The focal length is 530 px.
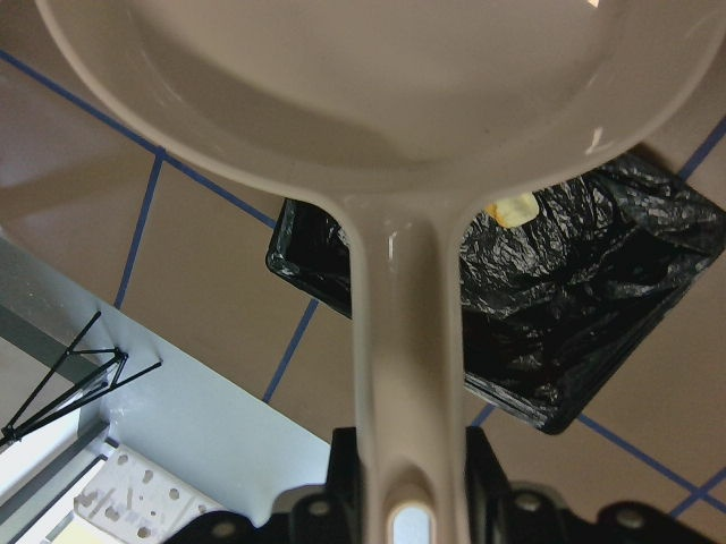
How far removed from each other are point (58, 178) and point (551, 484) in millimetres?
713

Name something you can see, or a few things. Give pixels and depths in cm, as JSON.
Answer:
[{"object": "cream dustpan", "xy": [374, 90], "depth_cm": 21.7}, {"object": "bin", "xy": [589, 319], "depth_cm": 48.9}]

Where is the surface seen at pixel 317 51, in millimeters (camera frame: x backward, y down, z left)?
(-210, -89, 20)

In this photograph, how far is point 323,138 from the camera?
212 mm

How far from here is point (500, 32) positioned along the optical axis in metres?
0.213

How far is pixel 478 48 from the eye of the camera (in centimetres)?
21.5

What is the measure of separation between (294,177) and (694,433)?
1.855ft

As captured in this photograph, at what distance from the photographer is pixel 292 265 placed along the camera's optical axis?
20.14 inches

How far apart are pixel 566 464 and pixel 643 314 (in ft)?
0.770

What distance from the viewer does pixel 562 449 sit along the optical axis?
1.989ft

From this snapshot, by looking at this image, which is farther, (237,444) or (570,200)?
(237,444)

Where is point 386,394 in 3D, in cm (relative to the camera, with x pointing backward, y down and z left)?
(-14.4, 3.3, -0.6)

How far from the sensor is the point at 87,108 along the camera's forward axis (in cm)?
60.9

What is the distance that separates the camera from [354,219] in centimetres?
15.2

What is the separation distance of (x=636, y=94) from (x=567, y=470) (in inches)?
21.22

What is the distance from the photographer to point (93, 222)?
0.670m

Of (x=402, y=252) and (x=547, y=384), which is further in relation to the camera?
(x=547, y=384)

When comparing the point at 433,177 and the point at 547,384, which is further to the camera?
the point at 547,384
